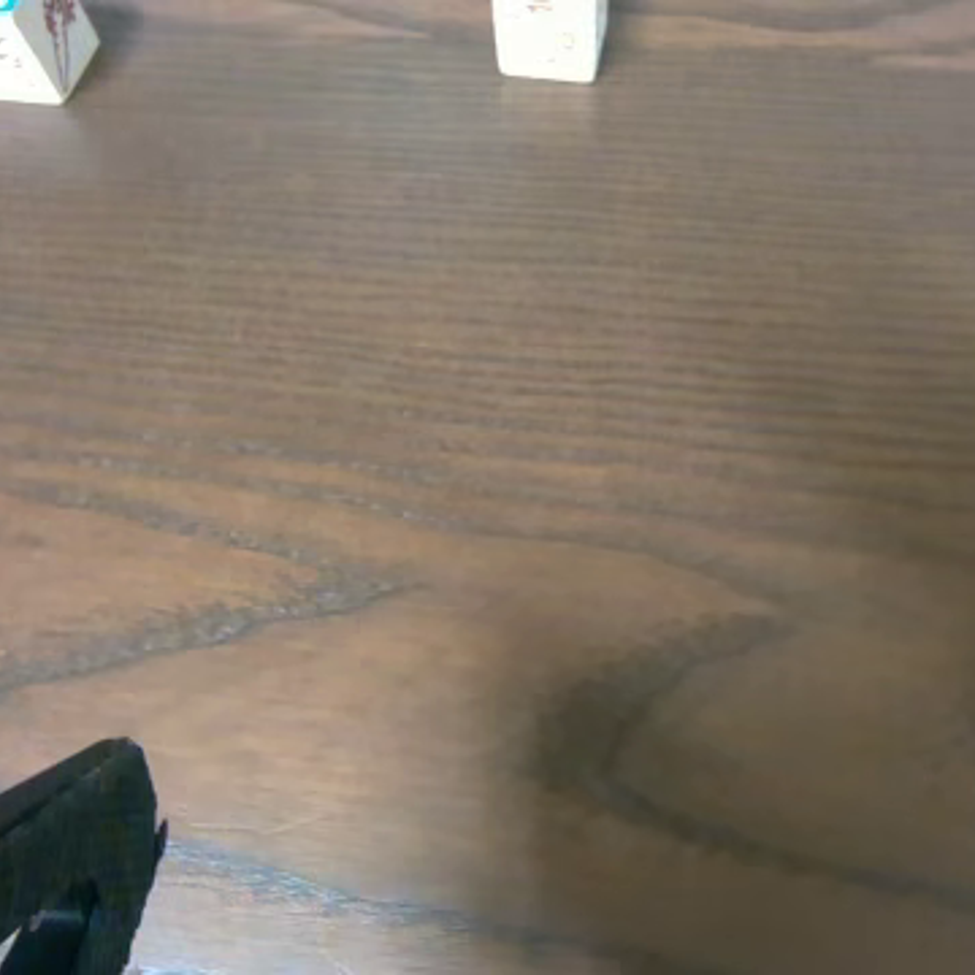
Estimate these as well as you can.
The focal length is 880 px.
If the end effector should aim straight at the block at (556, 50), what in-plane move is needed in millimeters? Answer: left by 5 millimetres / up by 80 millimetres
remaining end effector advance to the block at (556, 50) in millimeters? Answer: about 214 millimetres
